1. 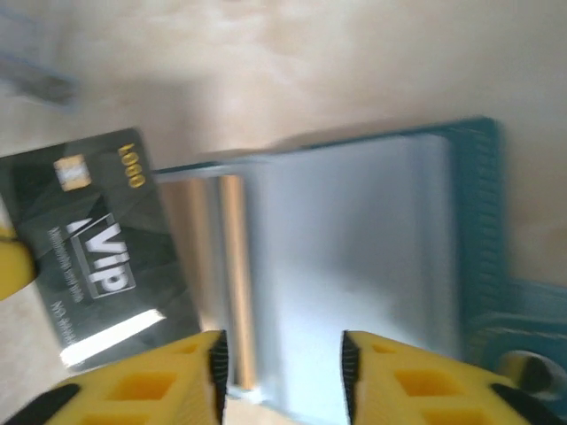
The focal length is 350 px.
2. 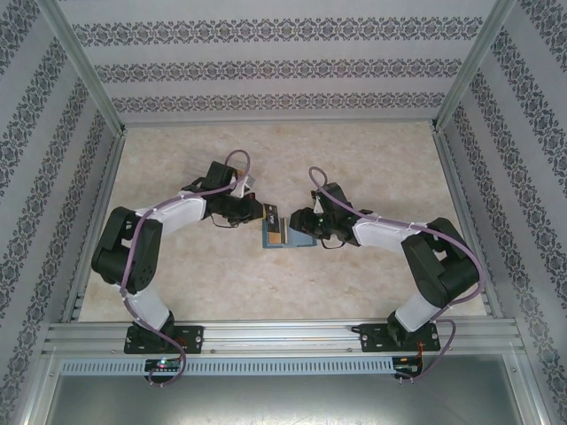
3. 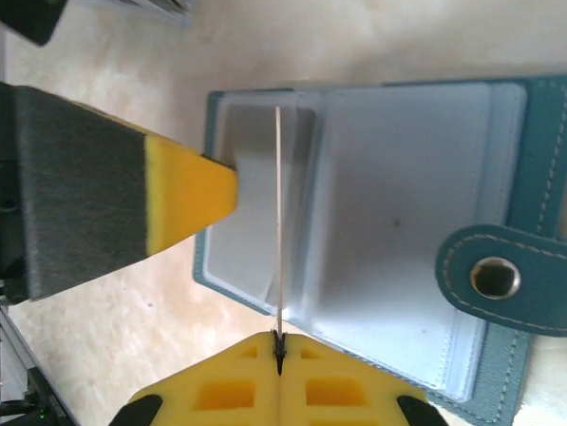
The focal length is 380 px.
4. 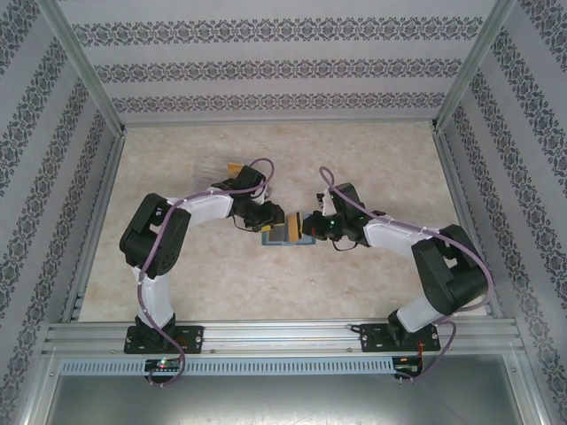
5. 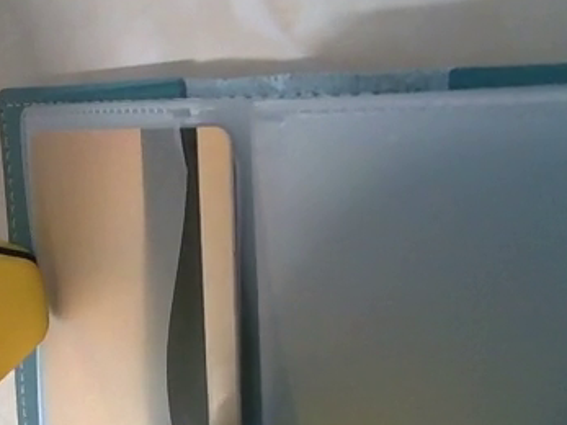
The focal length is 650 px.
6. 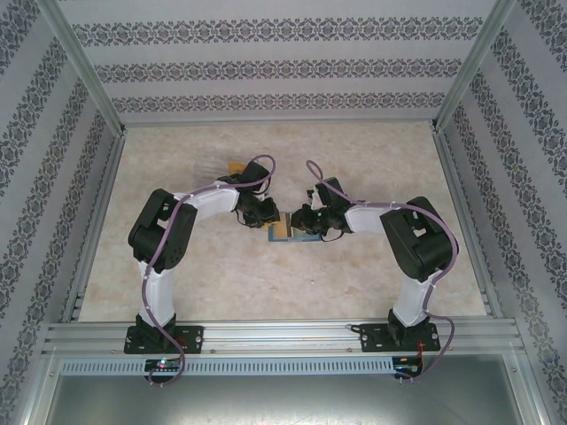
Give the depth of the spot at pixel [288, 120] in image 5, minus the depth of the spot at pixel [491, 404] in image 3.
-2.3 cm
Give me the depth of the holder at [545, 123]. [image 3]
about 9.9 cm
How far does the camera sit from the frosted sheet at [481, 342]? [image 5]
about 7.1 cm
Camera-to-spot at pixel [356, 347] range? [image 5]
about 8.1 cm
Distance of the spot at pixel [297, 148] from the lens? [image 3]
about 15.4 cm
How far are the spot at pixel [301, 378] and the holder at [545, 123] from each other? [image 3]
about 9.1 cm
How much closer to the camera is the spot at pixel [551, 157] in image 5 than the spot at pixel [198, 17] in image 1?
8.4 cm
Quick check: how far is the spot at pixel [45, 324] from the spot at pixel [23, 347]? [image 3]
about 13.1 cm
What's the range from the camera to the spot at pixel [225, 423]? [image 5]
about 9.7 cm
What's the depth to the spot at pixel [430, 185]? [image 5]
about 7.3 cm
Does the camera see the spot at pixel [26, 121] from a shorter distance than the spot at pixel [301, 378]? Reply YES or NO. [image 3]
NO
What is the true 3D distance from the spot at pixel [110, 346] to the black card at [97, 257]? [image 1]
about 3.7 cm
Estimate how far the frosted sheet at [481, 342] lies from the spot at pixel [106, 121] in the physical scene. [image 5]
about 7.1 cm
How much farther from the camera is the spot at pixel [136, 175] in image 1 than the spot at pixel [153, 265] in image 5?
2.3 cm
